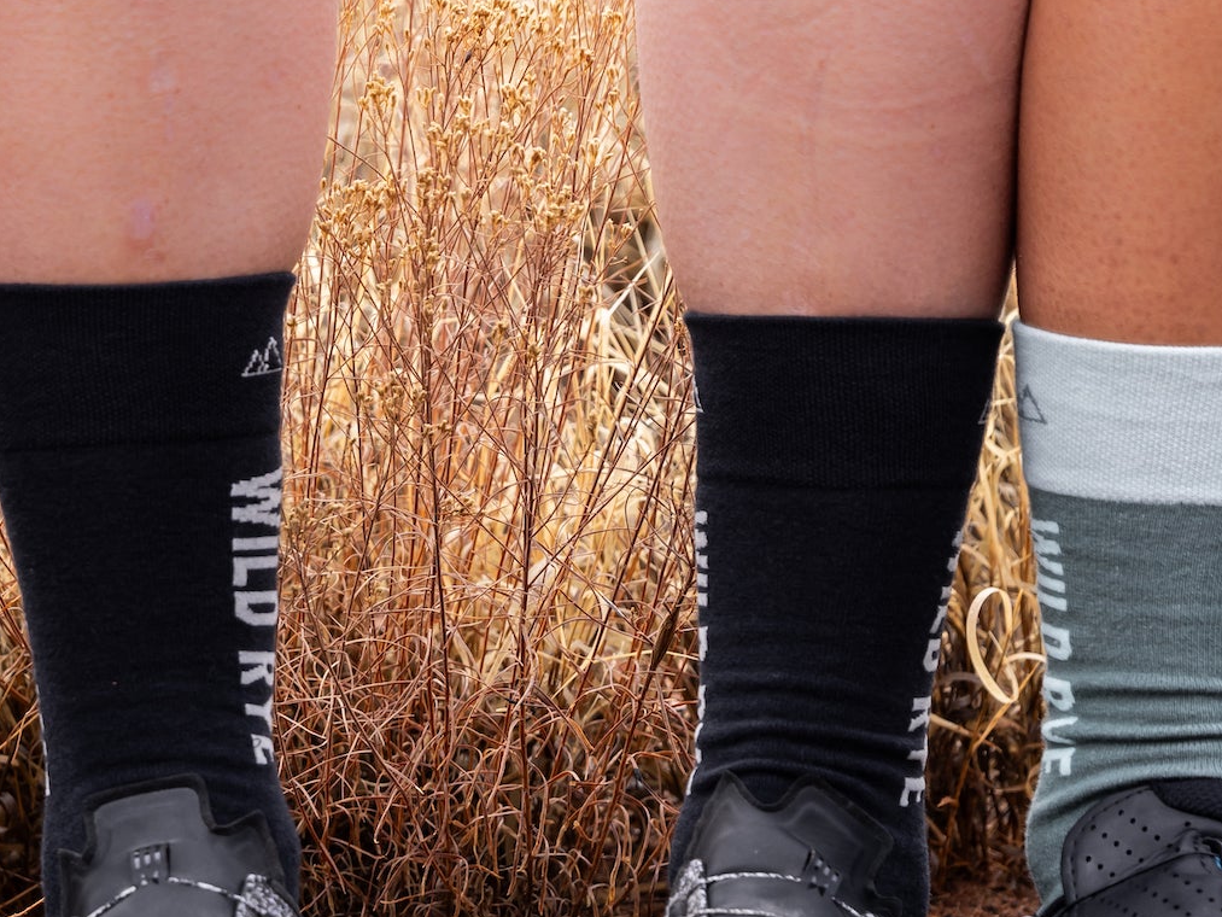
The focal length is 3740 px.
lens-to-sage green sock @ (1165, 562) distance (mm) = 1012
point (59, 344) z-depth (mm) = 948
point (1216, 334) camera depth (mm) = 991
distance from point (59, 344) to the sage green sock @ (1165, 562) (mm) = 293
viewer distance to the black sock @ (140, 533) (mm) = 965
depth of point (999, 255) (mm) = 997
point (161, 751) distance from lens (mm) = 985
